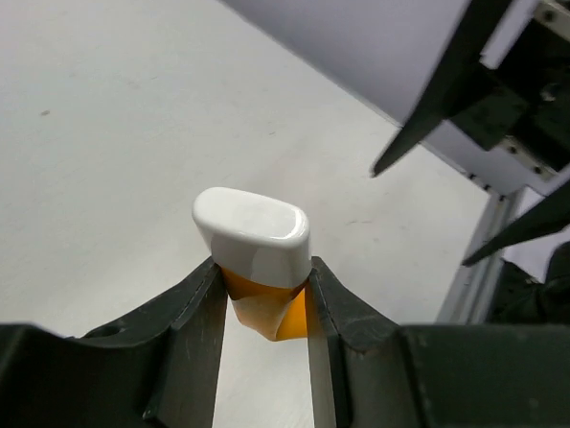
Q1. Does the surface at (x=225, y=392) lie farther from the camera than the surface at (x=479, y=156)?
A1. No.

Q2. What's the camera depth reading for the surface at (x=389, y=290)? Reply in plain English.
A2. In camera coordinates, the surface at (x=389, y=290) has a depth of 415 mm.

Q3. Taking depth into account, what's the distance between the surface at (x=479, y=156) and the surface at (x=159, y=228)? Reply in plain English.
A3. A straight line from the surface at (x=479, y=156) to the surface at (x=159, y=228) would be 523 mm long.

